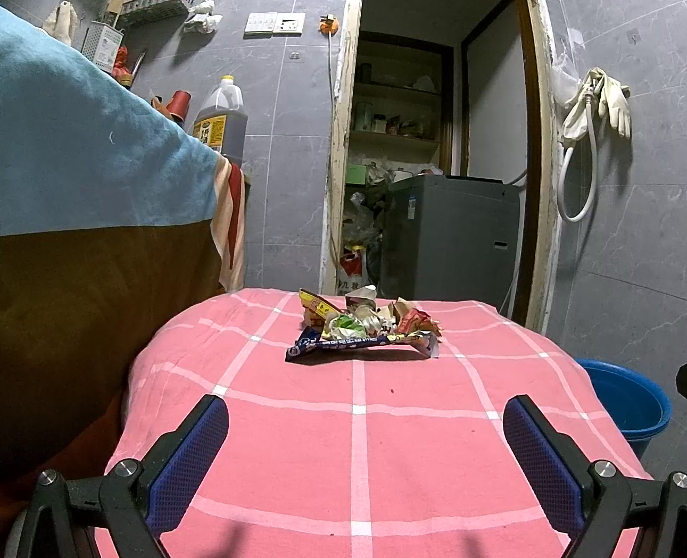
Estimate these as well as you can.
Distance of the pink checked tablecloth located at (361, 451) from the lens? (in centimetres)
Approximately 17.9cm.
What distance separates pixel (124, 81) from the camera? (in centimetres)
Approximately 55.5cm.
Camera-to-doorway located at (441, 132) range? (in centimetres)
Approximately 203.9cm.
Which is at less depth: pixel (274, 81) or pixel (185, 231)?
Pixel (185, 231).
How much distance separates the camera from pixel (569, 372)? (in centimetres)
Approximately 27.9cm.
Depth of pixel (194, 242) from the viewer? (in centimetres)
Approximately 45.7cm.
